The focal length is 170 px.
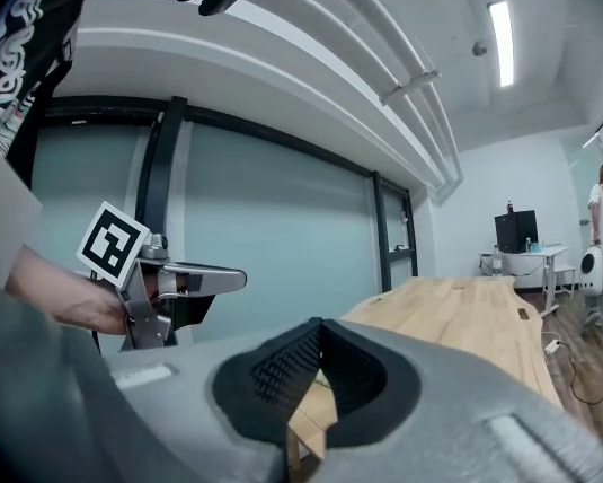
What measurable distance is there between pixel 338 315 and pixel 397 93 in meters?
1.615

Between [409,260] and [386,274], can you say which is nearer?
[386,274]

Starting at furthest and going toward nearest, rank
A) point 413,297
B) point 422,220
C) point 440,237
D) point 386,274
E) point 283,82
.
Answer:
point 440,237
point 422,220
point 386,274
point 413,297
point 283,82

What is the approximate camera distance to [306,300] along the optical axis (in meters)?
1.088

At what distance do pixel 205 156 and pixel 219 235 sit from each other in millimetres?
424

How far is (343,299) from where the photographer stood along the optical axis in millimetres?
1284

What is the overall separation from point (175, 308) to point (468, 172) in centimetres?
371.1

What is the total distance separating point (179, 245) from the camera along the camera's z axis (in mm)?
713

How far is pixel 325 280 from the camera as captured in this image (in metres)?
1.193

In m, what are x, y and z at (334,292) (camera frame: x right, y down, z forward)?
(0.240, 0.385, 1.234)

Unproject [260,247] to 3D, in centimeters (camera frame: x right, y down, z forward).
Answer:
(-22.6, 3.5, 94.6)

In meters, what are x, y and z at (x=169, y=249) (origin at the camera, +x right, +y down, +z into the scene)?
(-0.596, 0.041, 0.682)

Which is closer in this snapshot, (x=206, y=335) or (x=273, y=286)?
(x=206, y=335)

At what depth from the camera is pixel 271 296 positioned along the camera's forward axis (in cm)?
95.6

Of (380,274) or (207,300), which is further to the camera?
(380,274)

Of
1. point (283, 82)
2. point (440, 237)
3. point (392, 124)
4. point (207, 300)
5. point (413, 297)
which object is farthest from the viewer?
point (440, 237)

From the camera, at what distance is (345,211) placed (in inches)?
53.93

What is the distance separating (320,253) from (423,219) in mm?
1707

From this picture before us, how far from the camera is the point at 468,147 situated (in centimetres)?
192.8

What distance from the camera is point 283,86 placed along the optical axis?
64.6cm

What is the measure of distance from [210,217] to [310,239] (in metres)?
0.628

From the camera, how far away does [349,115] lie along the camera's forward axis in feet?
3.234

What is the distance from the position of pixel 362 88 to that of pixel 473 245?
2.914m
